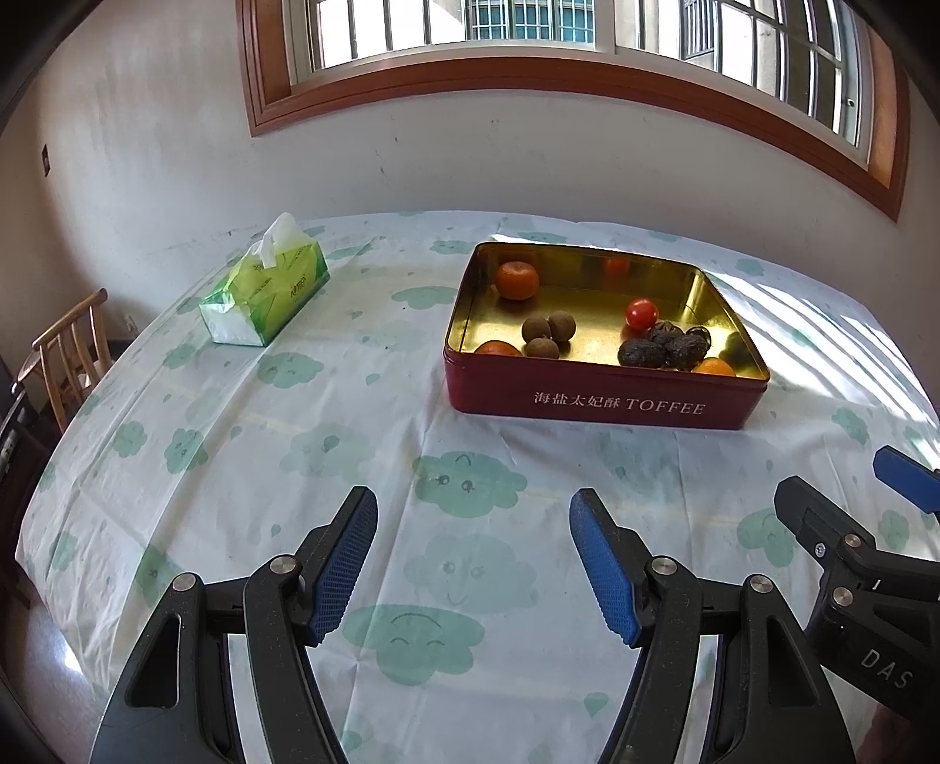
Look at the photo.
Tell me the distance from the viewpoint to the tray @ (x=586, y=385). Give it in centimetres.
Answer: 21.6cm
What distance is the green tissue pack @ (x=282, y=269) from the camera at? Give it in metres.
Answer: 0.327m
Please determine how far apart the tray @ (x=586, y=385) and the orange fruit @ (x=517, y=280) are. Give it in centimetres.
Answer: 15.2cm
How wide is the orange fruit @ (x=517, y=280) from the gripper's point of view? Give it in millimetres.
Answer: 43mm
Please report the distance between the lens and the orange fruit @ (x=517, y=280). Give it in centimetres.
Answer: 32.5cm
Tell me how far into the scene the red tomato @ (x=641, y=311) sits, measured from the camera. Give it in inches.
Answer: 11.5in
